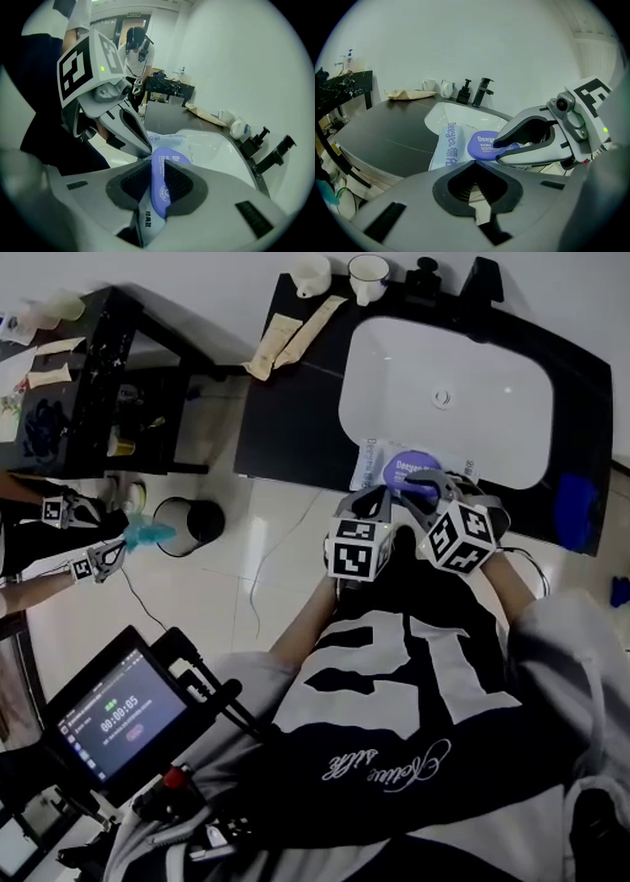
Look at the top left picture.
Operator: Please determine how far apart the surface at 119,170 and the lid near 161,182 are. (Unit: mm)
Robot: 70 millimetres
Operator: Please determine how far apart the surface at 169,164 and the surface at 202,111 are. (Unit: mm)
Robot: 333 millimetres
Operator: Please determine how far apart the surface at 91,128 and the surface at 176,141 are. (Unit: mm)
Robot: 154 millimetres
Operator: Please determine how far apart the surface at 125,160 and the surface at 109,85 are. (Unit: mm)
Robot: 948 millimetres
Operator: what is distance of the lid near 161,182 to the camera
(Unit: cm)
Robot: 9.9 centimetres
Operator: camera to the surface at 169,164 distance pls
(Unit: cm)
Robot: 9.4 centimetres
